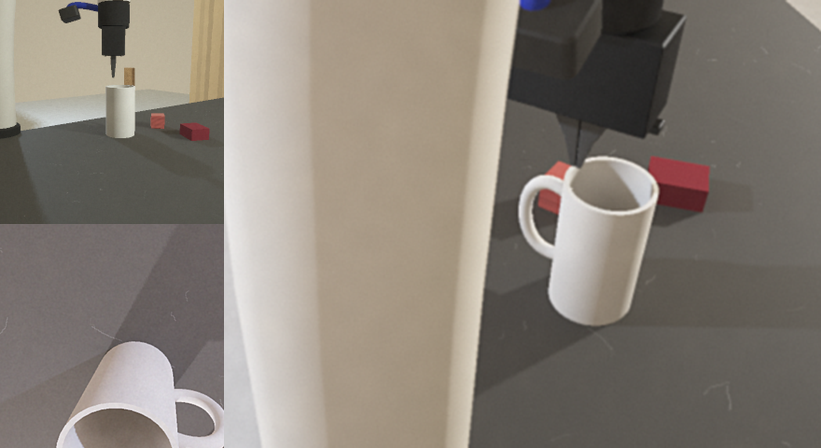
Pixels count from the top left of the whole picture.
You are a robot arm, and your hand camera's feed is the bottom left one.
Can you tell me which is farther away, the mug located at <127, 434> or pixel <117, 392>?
The mug located at <127, 434>.
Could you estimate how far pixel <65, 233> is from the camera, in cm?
24.9 centimeters.
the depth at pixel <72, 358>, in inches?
10.8 inches.
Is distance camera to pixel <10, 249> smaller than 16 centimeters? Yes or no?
No.
